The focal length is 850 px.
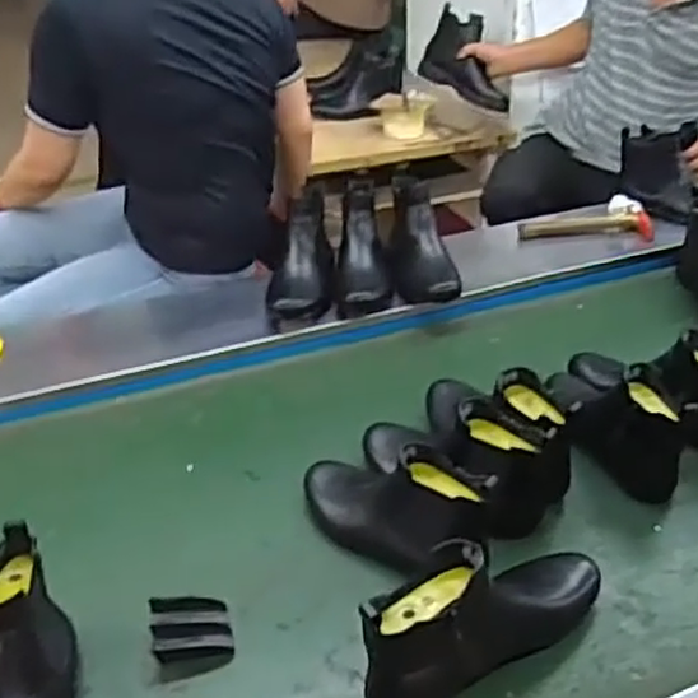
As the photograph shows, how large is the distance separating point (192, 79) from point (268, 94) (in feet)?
0.434

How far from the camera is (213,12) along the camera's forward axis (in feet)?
4.435

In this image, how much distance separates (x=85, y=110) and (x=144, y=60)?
0.126 metres

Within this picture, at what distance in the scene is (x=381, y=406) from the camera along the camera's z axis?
1.114m

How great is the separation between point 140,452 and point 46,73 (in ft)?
2.046

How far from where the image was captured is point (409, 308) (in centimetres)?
136.8

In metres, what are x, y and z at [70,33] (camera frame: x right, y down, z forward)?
(-0.404, -0.456, 1.314)

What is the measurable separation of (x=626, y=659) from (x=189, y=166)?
3.317 feet

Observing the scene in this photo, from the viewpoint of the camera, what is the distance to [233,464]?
106.8cm

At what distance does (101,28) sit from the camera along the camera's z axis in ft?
4.280

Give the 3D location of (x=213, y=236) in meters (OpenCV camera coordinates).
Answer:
(-0.226, -0.186, 1.466)

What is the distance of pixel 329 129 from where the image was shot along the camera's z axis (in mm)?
2284

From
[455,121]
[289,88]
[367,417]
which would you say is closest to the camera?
[367,417]

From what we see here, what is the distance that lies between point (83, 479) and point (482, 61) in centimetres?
149.9

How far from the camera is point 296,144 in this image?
157.4cm

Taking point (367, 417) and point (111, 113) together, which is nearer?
point (367, 417)

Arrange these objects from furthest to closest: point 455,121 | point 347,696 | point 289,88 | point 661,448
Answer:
point 455,121
point 289,88
point 661,448
point 347,696

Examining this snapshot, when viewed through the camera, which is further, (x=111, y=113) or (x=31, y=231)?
(x=31, y=231)

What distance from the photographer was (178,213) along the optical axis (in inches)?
56.93

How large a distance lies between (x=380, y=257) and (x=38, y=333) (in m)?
0.548

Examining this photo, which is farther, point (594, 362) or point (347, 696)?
point (594, 362)

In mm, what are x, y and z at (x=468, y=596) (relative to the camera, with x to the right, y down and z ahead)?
(100, 209, 694)

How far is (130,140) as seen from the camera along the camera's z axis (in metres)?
1.390
